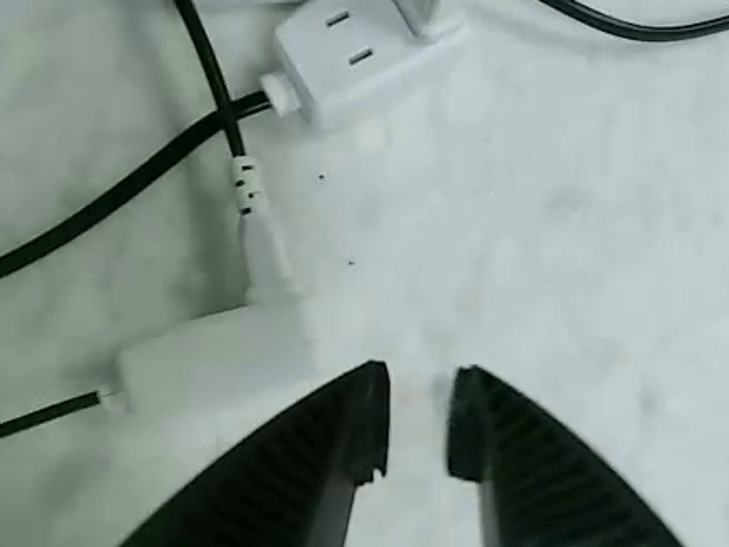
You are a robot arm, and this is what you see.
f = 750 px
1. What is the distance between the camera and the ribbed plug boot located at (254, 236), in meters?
The depth is 0.194m.
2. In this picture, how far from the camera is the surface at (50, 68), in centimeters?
Looks like 22.2cm.
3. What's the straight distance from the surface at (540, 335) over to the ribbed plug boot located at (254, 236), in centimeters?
I get 8.4cm.
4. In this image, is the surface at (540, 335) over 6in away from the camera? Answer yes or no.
Yes.
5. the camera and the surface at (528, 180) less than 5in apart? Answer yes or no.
No.
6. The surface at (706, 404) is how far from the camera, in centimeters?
The camera is 20.7cm from the surface at (706, 404).
